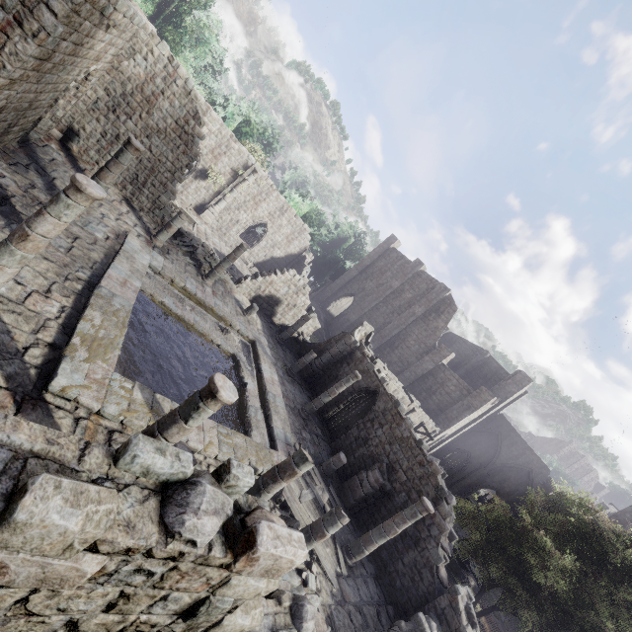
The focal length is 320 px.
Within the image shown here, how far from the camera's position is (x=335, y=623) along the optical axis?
384 inches

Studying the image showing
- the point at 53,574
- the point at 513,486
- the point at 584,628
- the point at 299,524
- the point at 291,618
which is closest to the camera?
the point at 53,574

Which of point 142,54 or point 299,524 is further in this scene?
point 142,54

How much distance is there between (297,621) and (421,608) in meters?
9.66

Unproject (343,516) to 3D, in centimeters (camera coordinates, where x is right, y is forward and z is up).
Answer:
(84, 980, -624)

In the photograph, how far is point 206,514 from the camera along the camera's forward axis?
2412 millimetres

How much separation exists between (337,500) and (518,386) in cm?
2374

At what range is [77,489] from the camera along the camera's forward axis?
177 centimetres

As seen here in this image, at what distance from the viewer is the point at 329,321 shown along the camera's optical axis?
37.2 meters

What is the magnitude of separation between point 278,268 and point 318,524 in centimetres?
2688

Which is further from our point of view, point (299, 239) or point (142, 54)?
point (299, 239)

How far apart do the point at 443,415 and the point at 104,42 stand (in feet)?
102

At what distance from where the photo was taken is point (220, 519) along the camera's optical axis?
8.20 ft

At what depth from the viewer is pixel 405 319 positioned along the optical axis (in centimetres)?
3262

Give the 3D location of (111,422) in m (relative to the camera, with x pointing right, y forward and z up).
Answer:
(-5.17, 7.97, -2.68)

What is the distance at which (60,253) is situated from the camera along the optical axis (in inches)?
412

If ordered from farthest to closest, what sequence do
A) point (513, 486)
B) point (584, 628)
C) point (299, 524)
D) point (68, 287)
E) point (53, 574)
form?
point (513, 486), point (584, 628), point (299, 524), point (68, 287), point (53, 574)

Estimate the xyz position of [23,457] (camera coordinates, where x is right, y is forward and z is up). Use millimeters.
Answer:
(-1741, 1879, -843)

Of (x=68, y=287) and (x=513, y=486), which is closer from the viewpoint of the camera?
(x=68, y=287)

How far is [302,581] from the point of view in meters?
8.89

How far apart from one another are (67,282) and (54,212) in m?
4.53

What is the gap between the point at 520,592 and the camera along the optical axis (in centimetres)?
1523

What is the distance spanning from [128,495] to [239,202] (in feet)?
97.8
